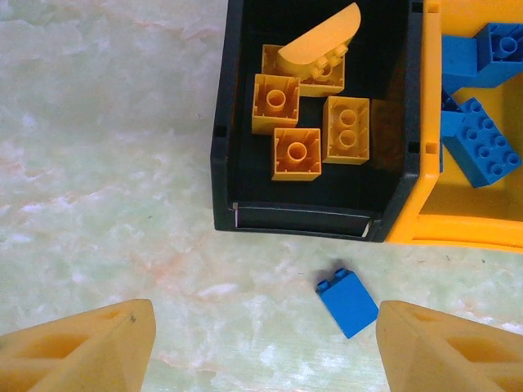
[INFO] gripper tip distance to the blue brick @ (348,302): 16.2 centimetres.
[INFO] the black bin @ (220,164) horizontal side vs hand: Left.
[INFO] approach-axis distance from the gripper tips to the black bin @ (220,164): 9.9 centimetres.
